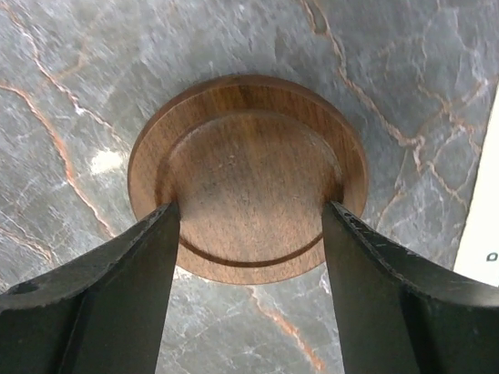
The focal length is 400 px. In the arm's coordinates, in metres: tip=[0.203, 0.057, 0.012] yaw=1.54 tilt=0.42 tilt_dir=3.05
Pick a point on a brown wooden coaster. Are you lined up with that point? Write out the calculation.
Brown wooden coaster: pixel (247, 152)
Going straight down, the gripper lands at: (249, 212)
Offset right in the image: about -0.001 m
Offset up in the image: about 0.026 m
Image right, in the arm's axes = (cos(yaw), sin(yaw)) = (cos(1.54), sin(1.54)) = (0.031, 1.000)
Image up, in the arm's axes = (-sin(yaw), cos(yaw)) = (-1.000, 0.031)
Move = offset right * image right + offset up * image up = -0.001 * (0.031, 1.000) + 0.026 * (-1.000, 0.031) = (-0.026, 0.000) m
Target = tip + move = (0.203, 0.057) + (-0.026, 0.000) = (0.177, 0.057) m
Distance to move = sqrt((-0.026)^2 + 0.000^2) = 0.026 m
Lined up (within 0.02 m)? 0.026 >= 0.02, so no
